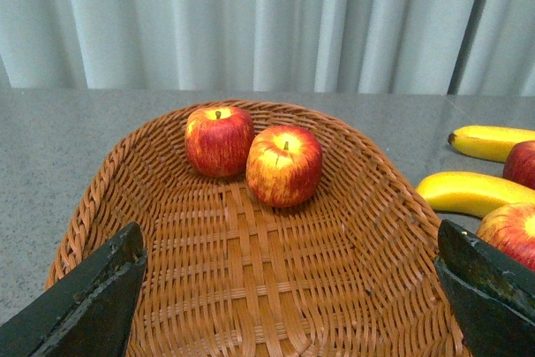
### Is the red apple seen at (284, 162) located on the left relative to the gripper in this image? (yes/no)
no

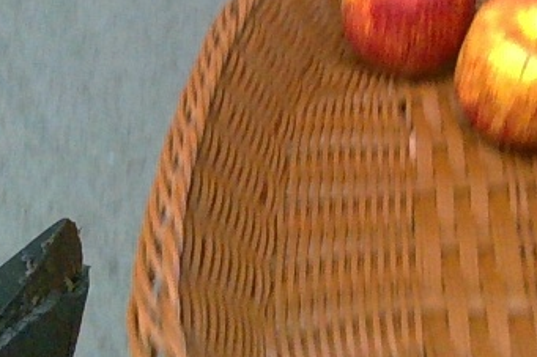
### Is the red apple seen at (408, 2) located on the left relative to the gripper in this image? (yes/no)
no

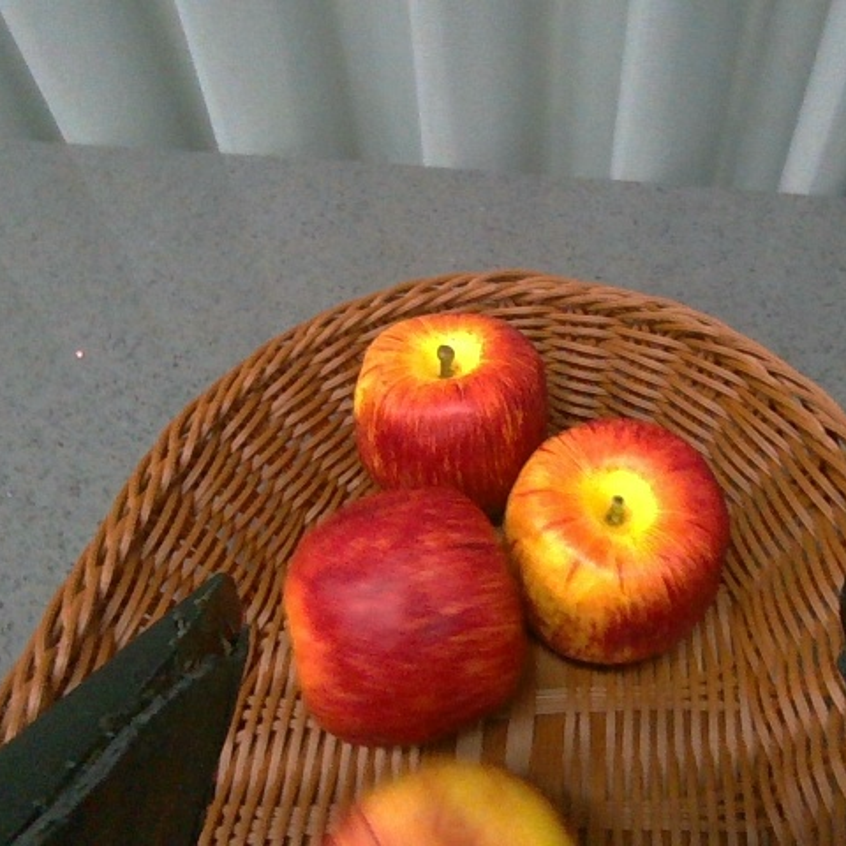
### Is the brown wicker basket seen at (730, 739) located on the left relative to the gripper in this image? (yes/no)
no

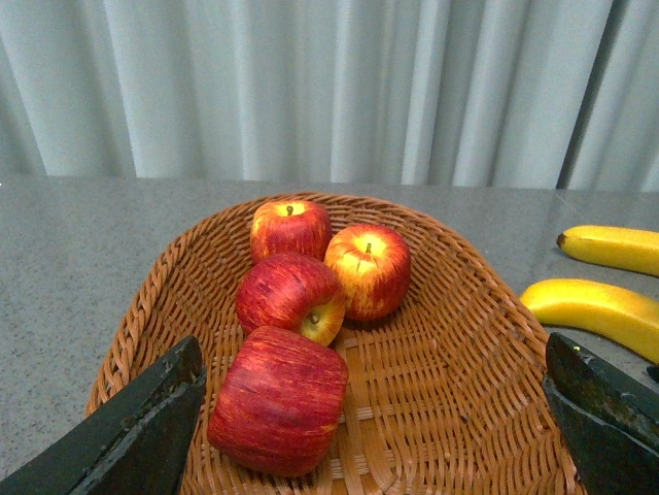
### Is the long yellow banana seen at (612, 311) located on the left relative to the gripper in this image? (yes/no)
no

